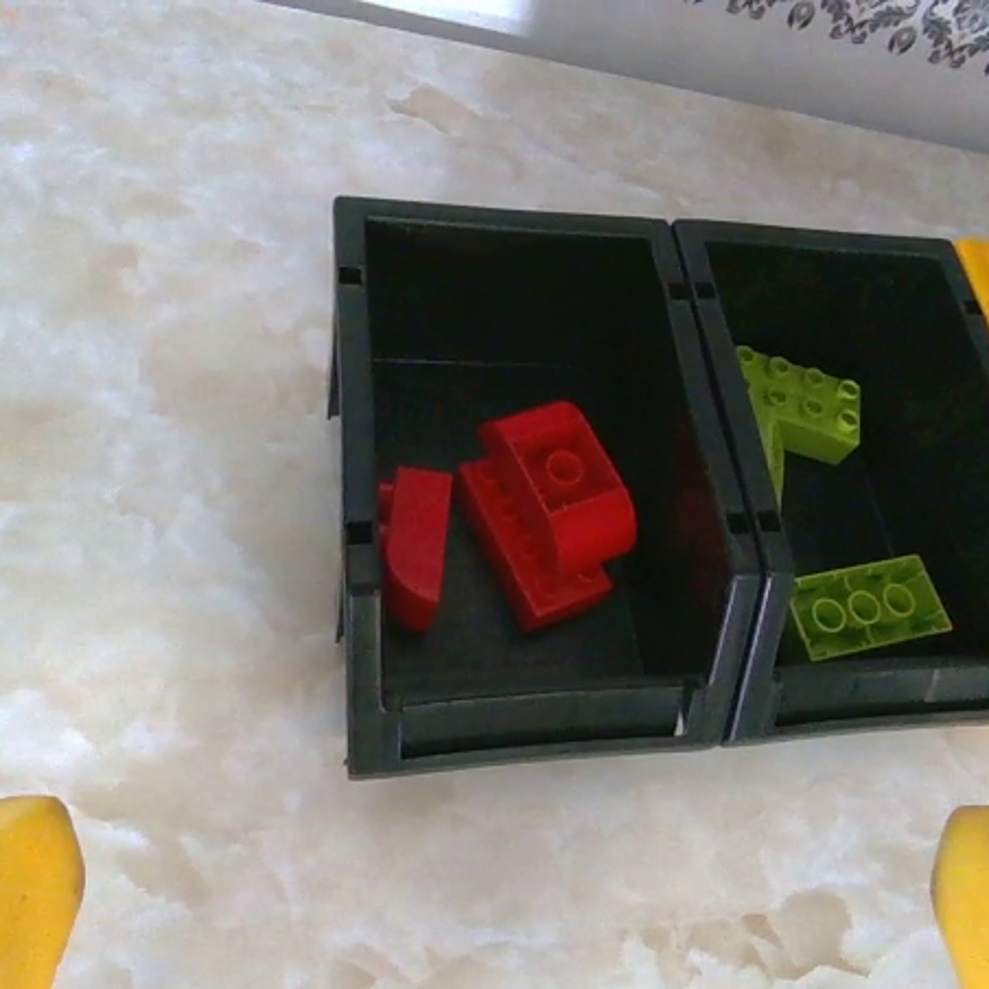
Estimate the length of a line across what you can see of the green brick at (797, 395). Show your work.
True span ~ 3.3 cm
Edges: (782, 442), (807, 368)
Apparent span = sqrt((807 - 782)**2 + (442 - 368)**2) = 78 px
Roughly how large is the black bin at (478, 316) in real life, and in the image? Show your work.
True span ~ 18.1 cm
Edges: (535, 214), (557, 754)
Apparent span = sqrt((557 - 535)**2 + (754 - 214)**2) = 540 px
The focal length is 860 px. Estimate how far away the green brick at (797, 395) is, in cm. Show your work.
Depth = focal length * true span / apparent span = 860 * 3.3 / 78 = 36.4 cm
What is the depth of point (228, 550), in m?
0.305
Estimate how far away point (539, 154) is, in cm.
42.6
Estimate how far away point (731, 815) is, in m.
0.300
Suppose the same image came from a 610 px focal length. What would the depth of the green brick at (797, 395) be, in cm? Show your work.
Depth = focal length * true span / apparent span = 610 * 3.3 / 78 = 25.8 cm
